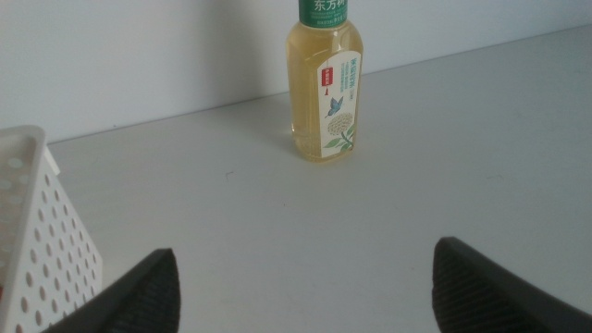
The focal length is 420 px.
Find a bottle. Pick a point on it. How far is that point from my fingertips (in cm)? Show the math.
Where the fingertips would meet: pixel (309, 275), depth ≈ 11.9 cm
Bottle: pixel (324, 43), depth ≈ 34.6 cm
Ahead = object depth - fingertip depth = 34.6 - 11.9 = 22.7 cm
Right of the fingertips ≈ 2.0 cm
Down from the fingertips ≈ -13.3 cm
Total distance = √(ahead² + right² + down²) = √(22.7² + 2.0² + (-13.3)²) = 26.4 cm
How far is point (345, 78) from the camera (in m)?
0.372
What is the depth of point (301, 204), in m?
0.405
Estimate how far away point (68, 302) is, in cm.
28.5
